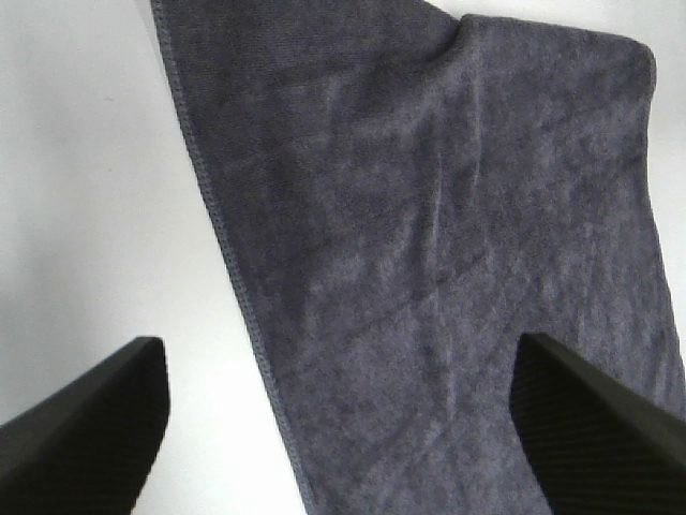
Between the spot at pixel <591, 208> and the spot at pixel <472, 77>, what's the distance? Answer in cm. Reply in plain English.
Around 13.3 centimetres.
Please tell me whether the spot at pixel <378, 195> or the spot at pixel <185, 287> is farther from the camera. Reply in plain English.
The spot at pixel <378, 195> is the farther one.
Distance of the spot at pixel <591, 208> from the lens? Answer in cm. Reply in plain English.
That's 37.9 centimetres.
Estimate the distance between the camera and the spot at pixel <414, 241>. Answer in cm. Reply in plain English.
Approximately 31.7 centimetres.
